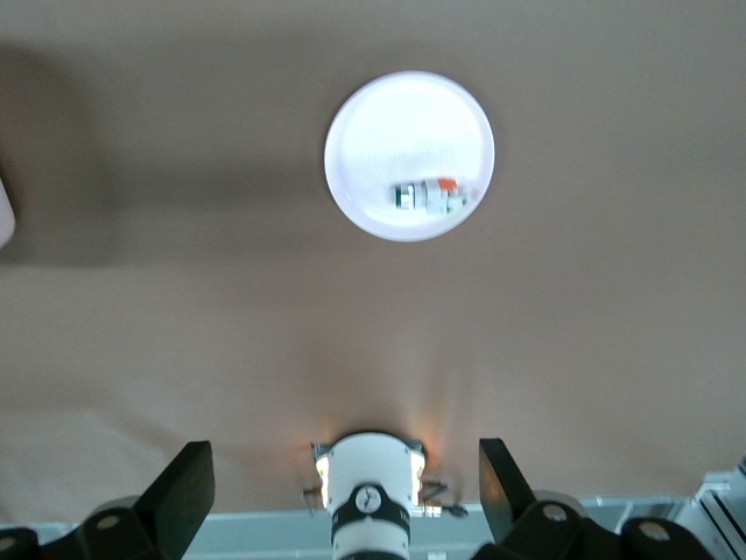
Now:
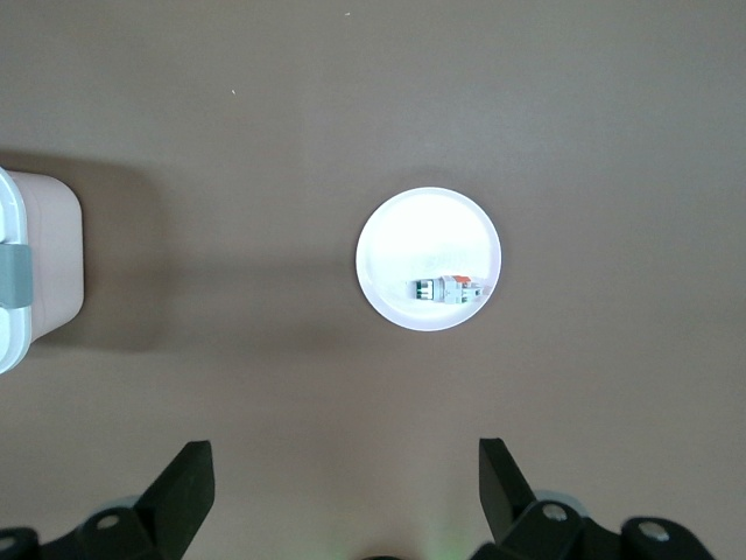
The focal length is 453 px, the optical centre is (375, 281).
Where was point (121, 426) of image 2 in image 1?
[97, 335]
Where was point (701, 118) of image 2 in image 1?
out of view
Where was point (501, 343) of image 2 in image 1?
[488, 247]
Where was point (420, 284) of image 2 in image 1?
[399, 190]
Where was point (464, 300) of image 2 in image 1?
[449, 210]
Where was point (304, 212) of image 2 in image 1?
[258, 105]
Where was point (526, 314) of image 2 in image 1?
[517, 217]
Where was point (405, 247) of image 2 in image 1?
[382, 146]
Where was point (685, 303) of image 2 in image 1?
[694, 203]
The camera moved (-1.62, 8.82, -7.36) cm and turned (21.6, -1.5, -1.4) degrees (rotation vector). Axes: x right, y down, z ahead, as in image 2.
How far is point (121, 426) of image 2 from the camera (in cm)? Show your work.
In image 1: (97, 335)
Lens distortion: small
With the camera's turn undone = (97, 335) rotated by (-21.6, 1.5, 1.4) degrees = (77, 515)
Parallax in y = 515 - 426 = 89 px
Pixels from centre = 515 - 281 = 234 px
Depth = (focal length * move down - pixels from centre * move ahead) / parallax = (453 * 8.82 - 234 * (-7.36)) / 89 = (3995.46 - (-1722.24)) / 89 = 5717.7 / 89 = 64.2 cm
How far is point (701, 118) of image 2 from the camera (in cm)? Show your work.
In image 1: out of view, so can't triangulate
Depth ≈ 55.1 cm
